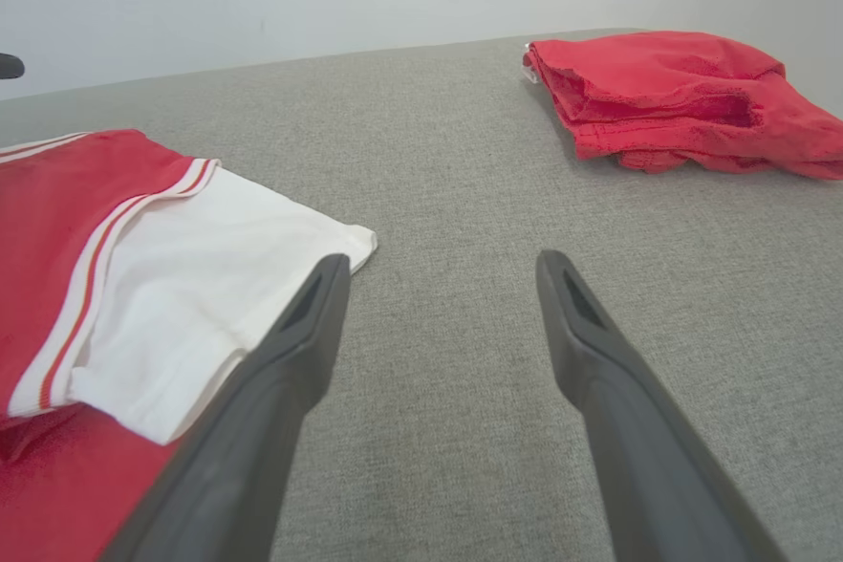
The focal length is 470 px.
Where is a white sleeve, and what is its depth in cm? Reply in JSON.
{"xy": [218, 252], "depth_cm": 20.7}
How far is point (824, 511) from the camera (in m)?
0.15
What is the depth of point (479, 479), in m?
0.16
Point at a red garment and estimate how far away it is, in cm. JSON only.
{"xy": [669, 97], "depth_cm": 24.0}
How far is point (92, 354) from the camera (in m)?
0.16
